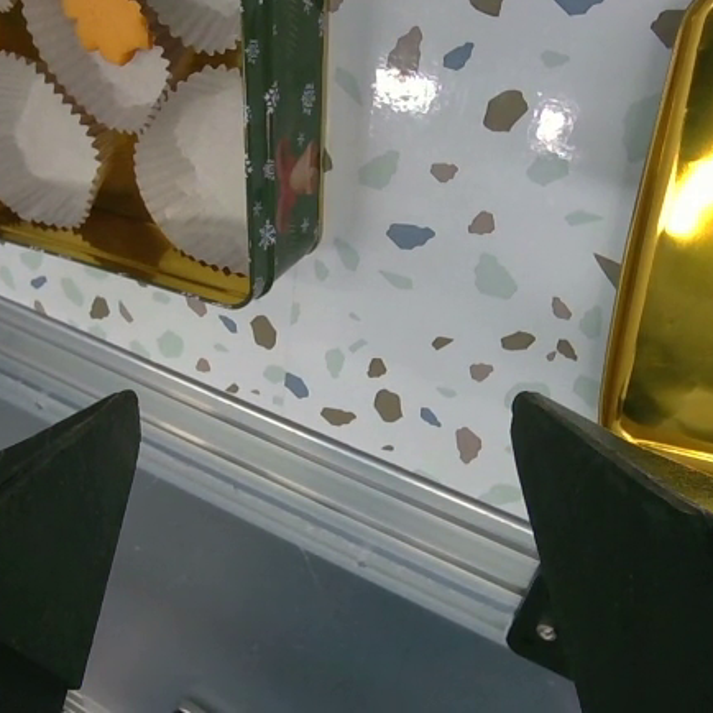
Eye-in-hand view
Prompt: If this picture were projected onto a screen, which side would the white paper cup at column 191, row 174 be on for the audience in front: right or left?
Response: left

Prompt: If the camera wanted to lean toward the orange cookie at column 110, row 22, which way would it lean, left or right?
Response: left

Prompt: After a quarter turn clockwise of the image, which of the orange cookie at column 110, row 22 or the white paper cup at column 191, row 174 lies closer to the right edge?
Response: the orange cookie

